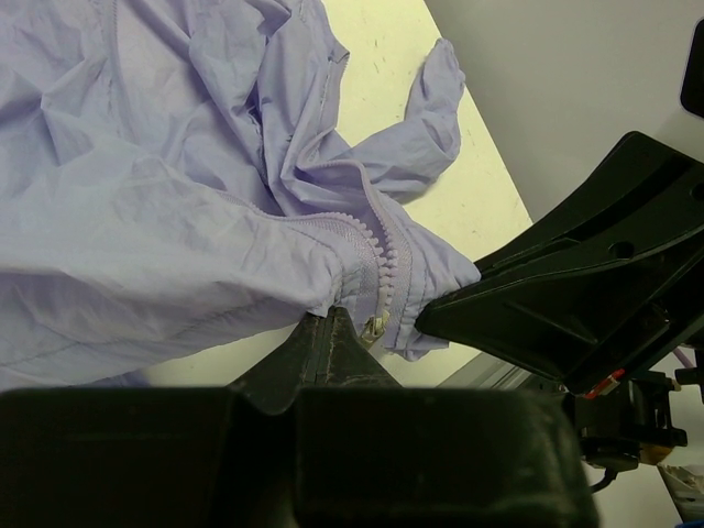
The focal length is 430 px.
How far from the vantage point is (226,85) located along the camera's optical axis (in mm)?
370

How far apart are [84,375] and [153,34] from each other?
0.302m

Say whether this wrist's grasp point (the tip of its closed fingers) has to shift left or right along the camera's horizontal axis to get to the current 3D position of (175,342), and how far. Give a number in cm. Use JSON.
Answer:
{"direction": "left", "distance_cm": 7.0}

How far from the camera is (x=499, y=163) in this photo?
65.6cm

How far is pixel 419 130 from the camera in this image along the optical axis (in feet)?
1.510

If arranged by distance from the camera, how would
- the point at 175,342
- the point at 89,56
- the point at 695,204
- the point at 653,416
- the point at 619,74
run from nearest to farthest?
the point at 695,204, the point at 175,342, the point at 89,56, the point at 653,416, the point at 619,74

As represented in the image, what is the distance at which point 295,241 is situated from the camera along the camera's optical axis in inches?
6.66

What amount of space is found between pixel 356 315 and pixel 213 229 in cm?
6.8

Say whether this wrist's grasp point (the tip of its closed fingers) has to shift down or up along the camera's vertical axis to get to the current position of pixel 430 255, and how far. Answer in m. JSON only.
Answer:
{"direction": "up", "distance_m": 0.022}

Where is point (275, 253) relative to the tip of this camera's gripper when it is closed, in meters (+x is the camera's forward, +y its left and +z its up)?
(0.016, 0.021, 0.022)

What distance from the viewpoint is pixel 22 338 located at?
0.721 feet

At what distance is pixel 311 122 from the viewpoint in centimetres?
39.6

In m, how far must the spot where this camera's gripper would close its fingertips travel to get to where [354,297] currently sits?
0.024

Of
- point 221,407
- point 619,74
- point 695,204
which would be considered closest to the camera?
point 221,407

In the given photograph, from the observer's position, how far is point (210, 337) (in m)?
0.185

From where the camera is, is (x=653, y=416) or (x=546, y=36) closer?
(x=653, y=416)

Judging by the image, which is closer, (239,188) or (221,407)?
(221,407)

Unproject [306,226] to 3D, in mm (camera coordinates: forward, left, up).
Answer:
(178, 15, 17)

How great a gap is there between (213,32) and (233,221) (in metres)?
0.282

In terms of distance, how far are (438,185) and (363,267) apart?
41.1 cm

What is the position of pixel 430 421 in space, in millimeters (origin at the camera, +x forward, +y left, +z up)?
(32, -7, -12)

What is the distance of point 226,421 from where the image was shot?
0.037m

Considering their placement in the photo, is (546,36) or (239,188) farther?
(546,36)

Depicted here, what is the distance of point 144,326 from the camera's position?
0.180 meters

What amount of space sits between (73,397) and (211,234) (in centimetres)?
14.5

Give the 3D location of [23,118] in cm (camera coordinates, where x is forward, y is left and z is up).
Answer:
(27.8, 20.8, 9.8)

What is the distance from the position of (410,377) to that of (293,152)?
0.789 feet
